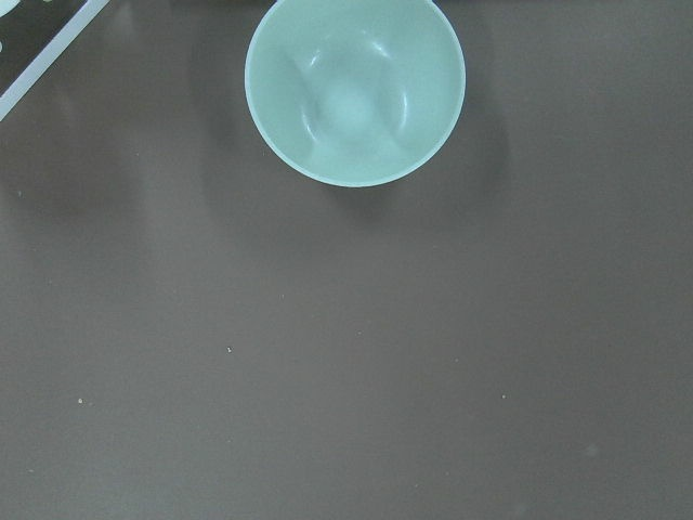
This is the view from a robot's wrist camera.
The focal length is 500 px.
What's the camera depth reading for the surface at (413, 377) (centimetres)?

Around 35.2 centimeters.

At what distance from the camera does the surface at (552, 313) appear (centimetres)?

The surface at (552, 313) sits about 35.5 centimeters away.

Tell me how far into the scene the surface at (583, 85) sits, measured from the camera. In centimetres, please.

Estimated at 36.3 centimeters.

Depth estimate for the surface at (35, 245), please. In centimetres, please.

It's 35.4 centimeters away.

Can you estimate how far the surface at (119, 228) is from the surface at (413, 377) (centimetres)?

~23.1 centimeters

How far away from the viewer does the surface at (188, 349) sit (centimetres)?

Its depth is about 35.2 centimeters.

is the surface at (266, 262) further away than 80 centimeters from cam
(yes/no)

No.

